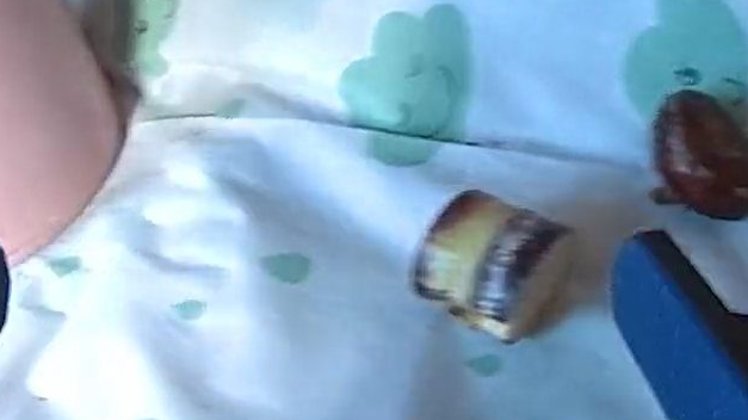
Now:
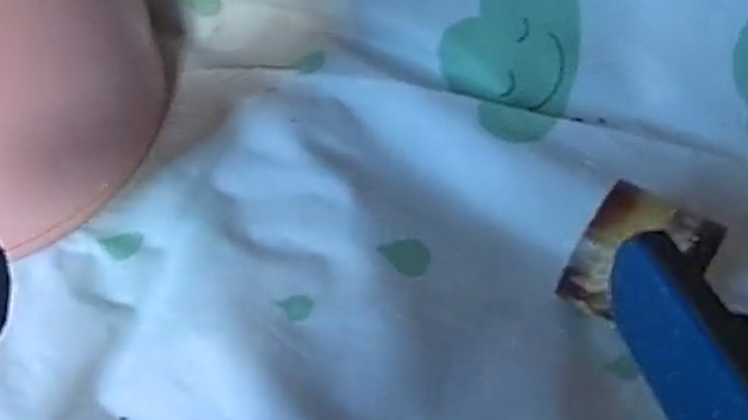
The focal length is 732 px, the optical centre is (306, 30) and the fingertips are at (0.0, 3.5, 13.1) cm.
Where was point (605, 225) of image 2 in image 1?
[445, 231]
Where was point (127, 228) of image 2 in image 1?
[69, 253]
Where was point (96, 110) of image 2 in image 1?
[48, 161]
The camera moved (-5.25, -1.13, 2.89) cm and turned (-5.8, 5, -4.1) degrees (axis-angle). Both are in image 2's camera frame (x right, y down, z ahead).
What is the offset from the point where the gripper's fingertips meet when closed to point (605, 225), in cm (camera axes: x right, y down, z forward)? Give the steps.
Match in image 1: (445, 231)
Lens distortion: too large to triangulate
Depth: about 15.3 cm
Right of the camera: about 6.8 cm
Down from the camera: about 4.5 cm
Offset = (right, down, depth) - fingertips = (6.8, 4.5, 15.3) - (0.0, 3.5, 13.1) = (6.8, 1.0, 2.2) cm
Is that point where the fingertips would close? no
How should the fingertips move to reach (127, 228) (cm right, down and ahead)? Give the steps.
Match in image 1: (69, 253)
Lens distortion: too large to triangulate
Depth: about 19.6 cm
Right of the camera: about -5.1 cm
Down from the camera: about 5.6 cm
Offset = (right, down, depth) - fingertips = (-5.1, 5.6, 19.6) - (0.0, 3.5, 13.1) = (-5.1, 2.1, 6.5) cm
Is that point where the fingertips would close? no
